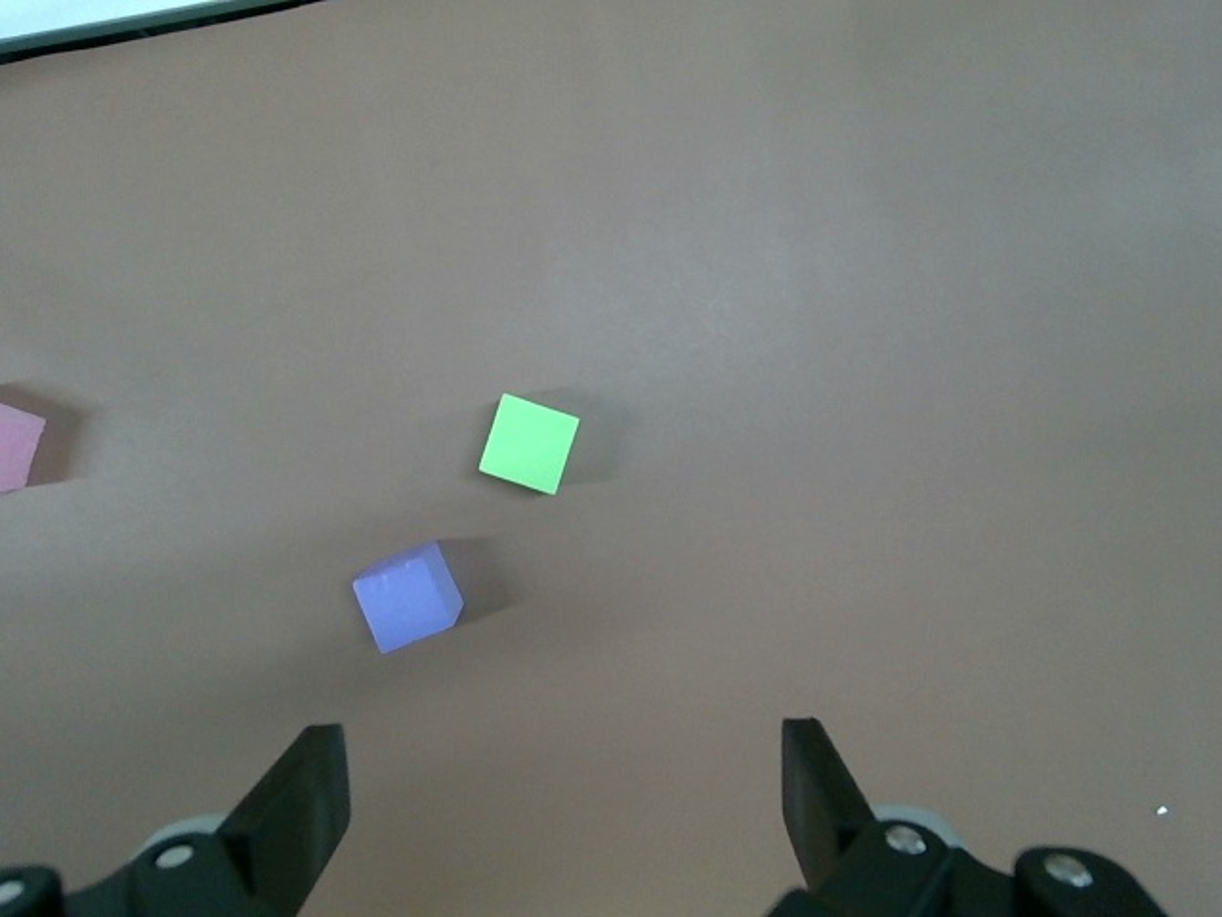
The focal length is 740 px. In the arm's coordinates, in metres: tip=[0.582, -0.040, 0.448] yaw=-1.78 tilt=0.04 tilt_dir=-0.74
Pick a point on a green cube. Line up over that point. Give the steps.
Green cube: at (527, 447)
Going straight down, the gripper lands at: (585, 491)
Error right in the image ≈ -0.041 m
Error up in the image ≈ 0.039 m
Image right, in the arm's axes = (cos(yaw), sin(yaw)) = (cos(-1.78), sin(-1.78)) = (-0.208, -0.978)
Image up, in the arm's axes = (-sin(yaw), cos(yaw)) = (0.978, -0.208)
Move = error right × image right + error up × image up = -0.041 × (-0.208, -0.978) + 0.039 × (0.978, -0.208) = (0.047, 0.032) m
Target = tip + move = (0.582, -0.040) + (0.047, 0.032) = (0.629, -0.008) m
Distance to move = √(0.047² + 0.032²) = 0.057 m
Lined up already (within 0.02 m)? 0.057 ≥ 0.02, so no
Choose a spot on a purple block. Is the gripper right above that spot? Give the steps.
Purple block: at (409, 597)
Going straight down, the gripper lands at: (585, 491)
Error right in the image ≈ -0.131 m
Error up in the image ≈ -0.070 m
Image right, in the arm's axes = (cos(yaw), sin(yaw)) = (cos(-1.78), sin(-1.78)) = (-0.208, -0.978)
Image up, in the arm's axes = (-sin(yaw), cos(yaw)) = (0.978, -0.208)
Move = error right × image right + error up × image up = -0.131 × (-0.208, -0.978) + (-0.070) × (0.978, -0.208) = (-0.041, 0.143) m
Target = tip + move = (0.582, -0.040) + (-0.041, 0.143) = (0.541, 0.103) m
Distance to move = √((-0.041)² + 0.143²) = 0.149 m
Lined up (within 0.02 m)? 0.149 ≥ 0.02, so no
